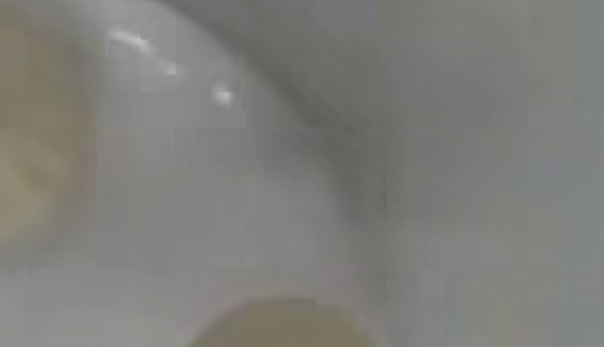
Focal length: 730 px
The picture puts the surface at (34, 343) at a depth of 27 centimetres.
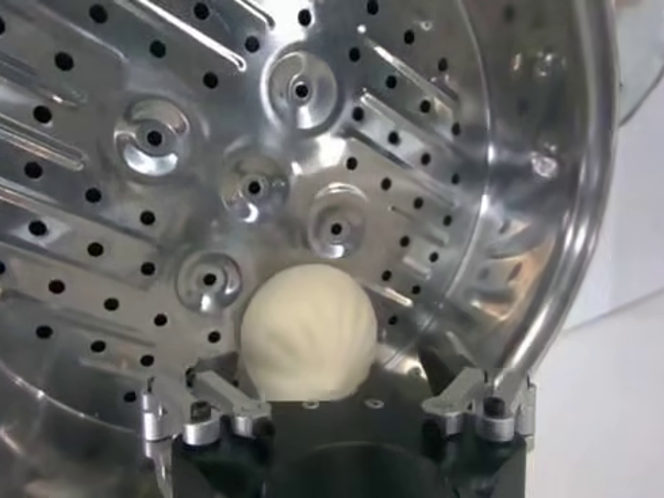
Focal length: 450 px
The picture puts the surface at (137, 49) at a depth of 18 centimetres.
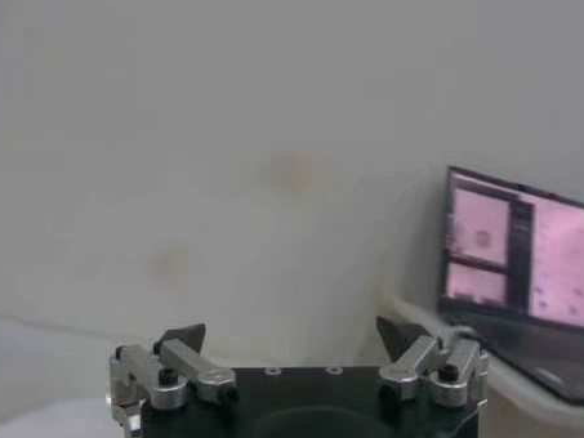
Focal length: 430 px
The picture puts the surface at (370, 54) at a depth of 72 centimetres.
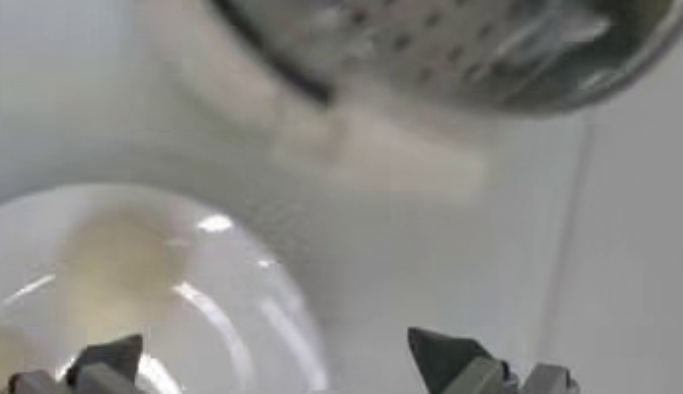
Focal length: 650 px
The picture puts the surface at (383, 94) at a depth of 28 centimetres.
